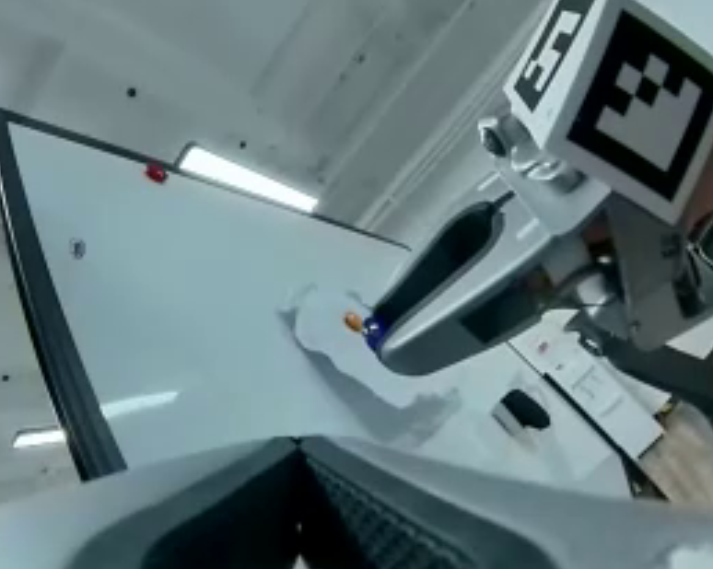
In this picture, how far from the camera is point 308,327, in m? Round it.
Roughly 0.4 metres.
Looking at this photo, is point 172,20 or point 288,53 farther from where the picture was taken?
Point 288,53.
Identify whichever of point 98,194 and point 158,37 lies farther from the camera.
Point 158,37.
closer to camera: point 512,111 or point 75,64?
Point 512,111.
